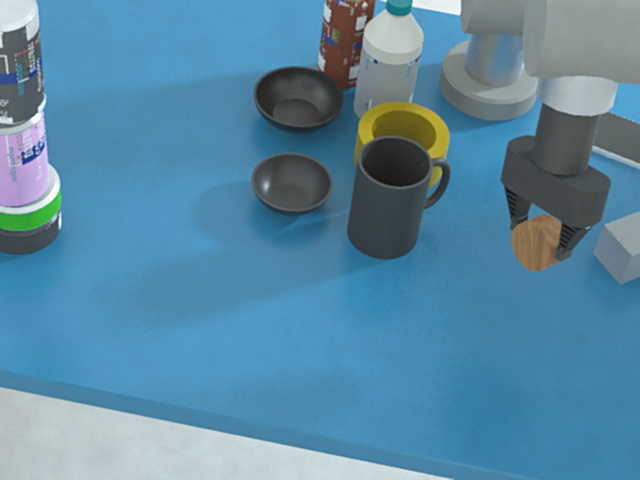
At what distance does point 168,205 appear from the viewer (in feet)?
4.793

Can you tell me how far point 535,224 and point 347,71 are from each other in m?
0.401

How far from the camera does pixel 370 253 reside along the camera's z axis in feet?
4.700

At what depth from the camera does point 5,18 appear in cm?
118.5

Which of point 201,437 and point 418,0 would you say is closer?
point 201,437

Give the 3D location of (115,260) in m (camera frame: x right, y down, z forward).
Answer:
(-0.220, 0.022, 1.400)

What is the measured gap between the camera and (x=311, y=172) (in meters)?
1.493

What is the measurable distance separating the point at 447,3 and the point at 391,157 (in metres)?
1.563

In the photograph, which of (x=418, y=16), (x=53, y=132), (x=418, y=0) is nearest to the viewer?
(x=53, y=132)

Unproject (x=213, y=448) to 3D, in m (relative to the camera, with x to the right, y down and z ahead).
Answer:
(-0.170, 0.332, 2.078)

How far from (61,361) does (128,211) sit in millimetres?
215

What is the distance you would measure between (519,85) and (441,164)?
0.244 metres

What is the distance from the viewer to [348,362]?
52.62 inches

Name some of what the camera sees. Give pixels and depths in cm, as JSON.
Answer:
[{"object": "cube", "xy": [621, 248], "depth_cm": 141.8}]

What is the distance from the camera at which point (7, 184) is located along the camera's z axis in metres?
1.314

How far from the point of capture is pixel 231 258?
141.7cm

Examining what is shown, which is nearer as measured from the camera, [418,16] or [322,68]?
[322,68]

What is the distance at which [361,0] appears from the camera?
4.972 feet
